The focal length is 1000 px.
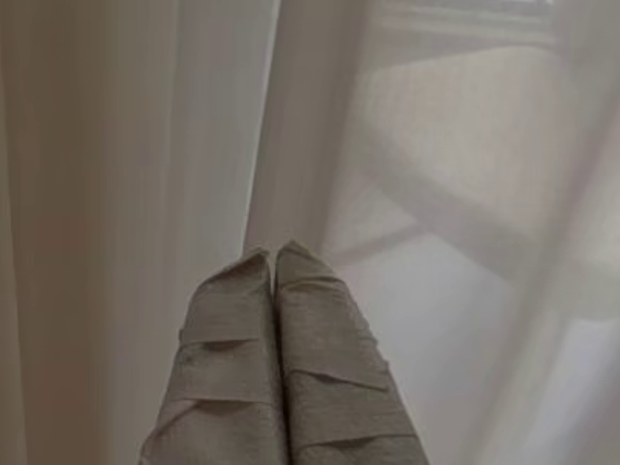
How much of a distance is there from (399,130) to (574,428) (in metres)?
0.267

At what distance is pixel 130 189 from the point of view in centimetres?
45.5

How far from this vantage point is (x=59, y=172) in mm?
437

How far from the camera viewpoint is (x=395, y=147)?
526 millimetres

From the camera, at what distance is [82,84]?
415mm

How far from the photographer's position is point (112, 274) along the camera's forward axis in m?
0.476

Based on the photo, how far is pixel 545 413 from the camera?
66.4cm

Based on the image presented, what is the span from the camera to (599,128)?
540 mm

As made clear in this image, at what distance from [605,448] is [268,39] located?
1.227 feet

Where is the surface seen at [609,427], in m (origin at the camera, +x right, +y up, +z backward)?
(0.193, -0.128, -0.658)

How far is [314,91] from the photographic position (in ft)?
1.564

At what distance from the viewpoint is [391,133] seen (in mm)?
521

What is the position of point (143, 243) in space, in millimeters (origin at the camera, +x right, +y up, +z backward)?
(-79, -6, -476)

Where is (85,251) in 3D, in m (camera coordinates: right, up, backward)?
(-0.104, -0.010, -0.463)
